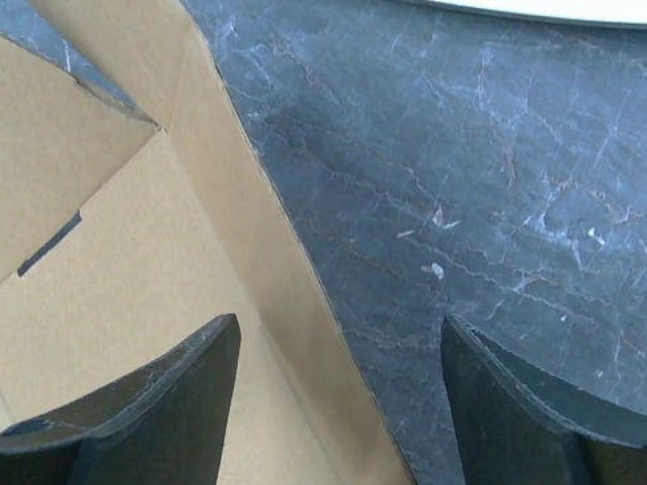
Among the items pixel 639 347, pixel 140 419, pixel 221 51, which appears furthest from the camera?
pixel 221 51

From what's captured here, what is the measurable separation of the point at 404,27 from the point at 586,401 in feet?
0.714

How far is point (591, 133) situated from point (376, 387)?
0.520 feet

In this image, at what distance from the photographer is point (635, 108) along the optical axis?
240 mm

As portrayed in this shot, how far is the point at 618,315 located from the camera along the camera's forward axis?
0.234 metres

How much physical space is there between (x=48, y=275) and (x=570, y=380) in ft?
0.785

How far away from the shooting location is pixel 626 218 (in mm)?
237

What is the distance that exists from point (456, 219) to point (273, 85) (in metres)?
0.113

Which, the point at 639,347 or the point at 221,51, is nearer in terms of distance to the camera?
the point at 639,347

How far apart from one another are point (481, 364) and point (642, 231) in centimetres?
17.7

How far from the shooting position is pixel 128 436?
0.252 feet

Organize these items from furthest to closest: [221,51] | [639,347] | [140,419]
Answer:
1. [221,51]
2. [639,347]
3. [140,419]

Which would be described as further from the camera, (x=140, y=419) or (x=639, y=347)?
(x=639, y=347)

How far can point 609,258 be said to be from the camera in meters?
0.237

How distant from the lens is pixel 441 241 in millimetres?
247

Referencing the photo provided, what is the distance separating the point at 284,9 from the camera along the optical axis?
0.265 meters

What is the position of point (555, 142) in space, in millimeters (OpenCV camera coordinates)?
(111, -48, 243)

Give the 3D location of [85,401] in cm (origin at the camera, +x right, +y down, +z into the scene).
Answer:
(-4.1, 2.7, 9.0)

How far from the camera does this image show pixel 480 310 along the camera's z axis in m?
0.243

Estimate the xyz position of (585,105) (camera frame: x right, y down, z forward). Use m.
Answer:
(0.125, -0.065, 0.243)

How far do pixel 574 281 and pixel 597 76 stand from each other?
0.098 metres

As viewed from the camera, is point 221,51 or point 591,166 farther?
point 221,51

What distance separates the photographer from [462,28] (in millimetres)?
253
